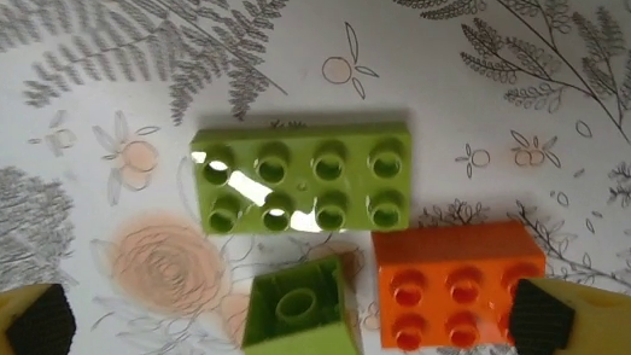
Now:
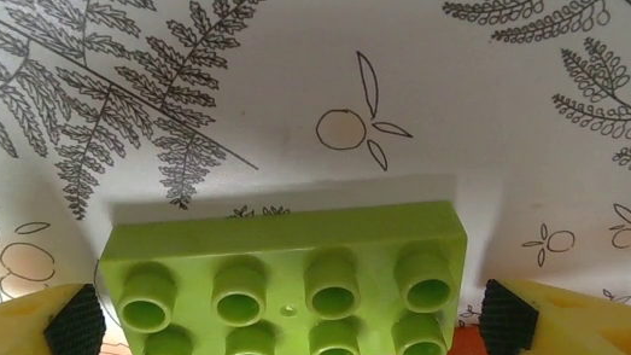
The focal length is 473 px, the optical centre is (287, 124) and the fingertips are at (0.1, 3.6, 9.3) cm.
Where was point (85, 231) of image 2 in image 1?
[179, 134]
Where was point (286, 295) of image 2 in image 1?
[301, 174]
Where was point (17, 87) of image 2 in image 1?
[157, 36]
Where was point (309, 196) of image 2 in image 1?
[317, 115]
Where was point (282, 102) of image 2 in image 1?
[303, 51]
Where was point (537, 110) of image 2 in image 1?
[451, 62]
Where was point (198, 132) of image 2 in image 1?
[254, 68]
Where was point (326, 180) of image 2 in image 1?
[327, 104]
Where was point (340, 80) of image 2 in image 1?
[336, 39]
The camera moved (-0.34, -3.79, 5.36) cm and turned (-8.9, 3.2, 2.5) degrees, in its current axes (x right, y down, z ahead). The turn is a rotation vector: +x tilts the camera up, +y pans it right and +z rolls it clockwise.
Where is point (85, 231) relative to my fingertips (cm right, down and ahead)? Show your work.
In image 1: (179, 134)
Lens distortion: small
Corrected for the turn = (179, 134) rotated by (8.9, -3.2, -2.5) degrees = (149, 65)
Shift in y = 65 − 231 = -166 px
Pixels from centre = 65 − 124 = -59 px
Depth = (focal length × move down − pixels from centre × move ahead) ÷ shift = (473 × (-3.79) − (-59) × 5.36) ÷ (-166) = (-1792.67 − (-316.24)) ÷ (-166) = -1476.43 ÷ (-166) = 8.9 cm
Right of the camera = (x − centre x) × depth ÷ focal length = (85 − 287) × 8.9 ÷ 473 = -3.8 cm
Down from the camera = (y − centre y) × depth ÷ focal length = (231 − 124) × 8.9 ÷ 473 = 2.0 cm
Offset = (right, down, depth) − fingertips = (-3.8, 2.0, 8.9) − (0.1, 3.6, 9.3) = (-3.9, -1.6, -0.4) cm
Between the fingers? maybe
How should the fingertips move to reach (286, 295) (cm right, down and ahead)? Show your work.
In image 1: (301, 174)
Lens distortion: small
Corrected for the turn = (301, 174) rotated by (8.9, -3.2, -2.5) degrees = (275, 100)
Shift in y = 100 − 295 = -195 px
Pixels from centre = 100 − 124 = -24 px
Depth = (focal length × move down − pixels from centre × move ahead) ÷ shift = (473 × (-3.79) − (-24) × 5.36) ÷ (-195) = (-1792.67 − (-128.64)) ÷ (-195) = -1664.03 ÷ (-195) = 8.5 cm
Right of the camera = (x − centre x) × depth ÷ focal length = (286 − 287) × 8.5 ÷ 473 = 0.0 cm
Down from the camera = (y − centre y) × depth ÷ focal length = (295 − 124) × 8.5 ÷ 473 = 3.1 cm
Offset = (right, down, depth) − fingertips = (0.0, 3.1, 8.5) − (0.1, 3.6, 9.3) = (-0.1, -0.5, -0.8) cm
Between the fingers? yes
